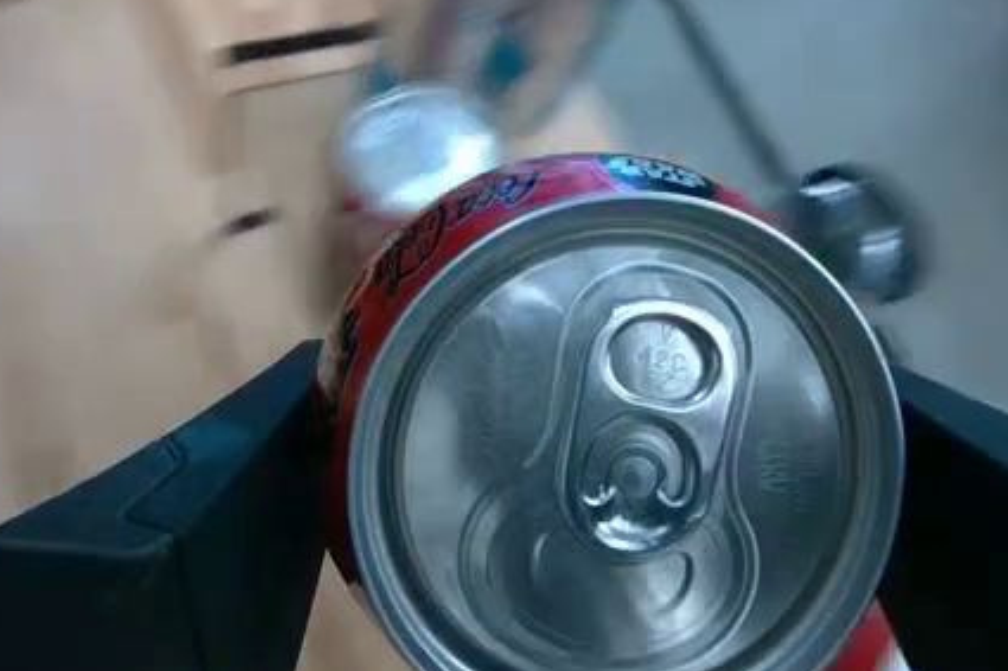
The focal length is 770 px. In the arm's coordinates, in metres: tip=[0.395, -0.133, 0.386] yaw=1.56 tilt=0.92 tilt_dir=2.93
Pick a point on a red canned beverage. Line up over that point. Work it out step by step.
Red canned beverage: at (627, 435)
Spot straight below the gripper: (603, 381)
Offset right in the picture ≈ -0.010 m, after correcting for the viewing angle (in raw pixels, the point is right of the landing spot)
Offset up in the picture ≈ -0.019 m
Picture right, in the arm's axes = (cos(yaw), sin(yaw)) = (cos(1.56), sin(1.56)) = (0.011, 1.000)
Picture up, in the arm's axes = (-sin(yaw), cos(yaw)) = (-1.000, 0.011)
Move = offset right × picture right + offset up × picture up = -0.010 × (0.011, 1.000) + (-0.019) × (-1.000, 0.011) = (0.019, -0.010) m
Goal = tip + move = (0.395, -0.133) + (0.019, -0.010) = (0.414, -0.143) m
Distance to move = √(0.019² + (-0.010)²) = 0.021 m
Lined up before moving (within 0.02 m)? 0.021 ≥ 0.02, so no
